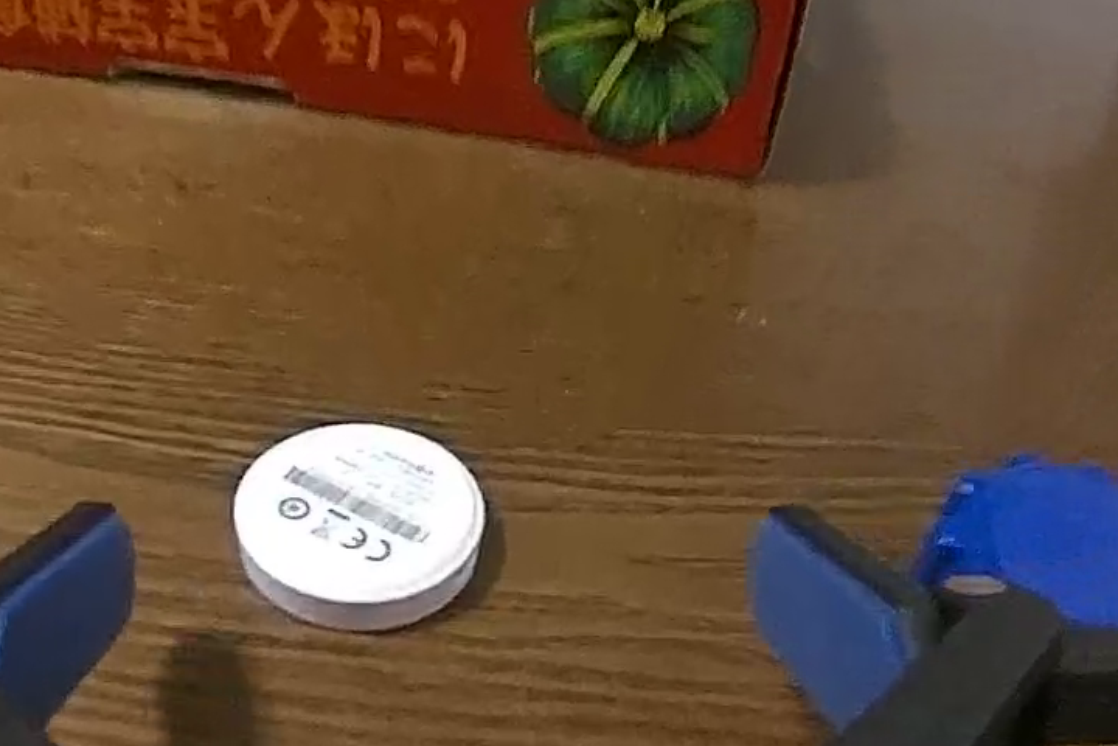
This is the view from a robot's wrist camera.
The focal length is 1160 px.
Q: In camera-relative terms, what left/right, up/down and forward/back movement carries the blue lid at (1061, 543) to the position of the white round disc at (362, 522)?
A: 0.117 m left; 0.006 m up; 0.010 m forward.
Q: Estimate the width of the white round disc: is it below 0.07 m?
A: Yes.
